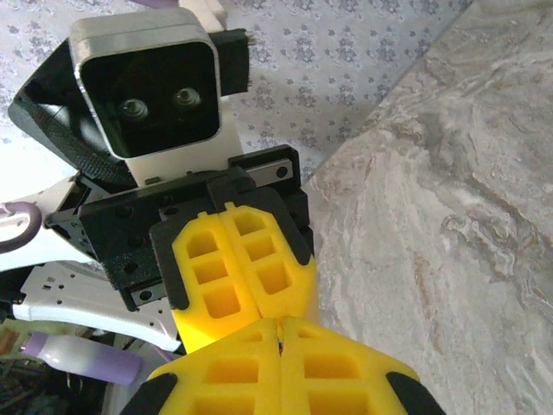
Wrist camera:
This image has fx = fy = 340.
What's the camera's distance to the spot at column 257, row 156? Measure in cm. 16.8 cm
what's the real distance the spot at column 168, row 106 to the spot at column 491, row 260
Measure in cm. 36.4 cm
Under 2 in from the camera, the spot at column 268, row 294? Nope
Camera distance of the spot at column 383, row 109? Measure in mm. 631 mm
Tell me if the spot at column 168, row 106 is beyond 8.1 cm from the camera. Yep
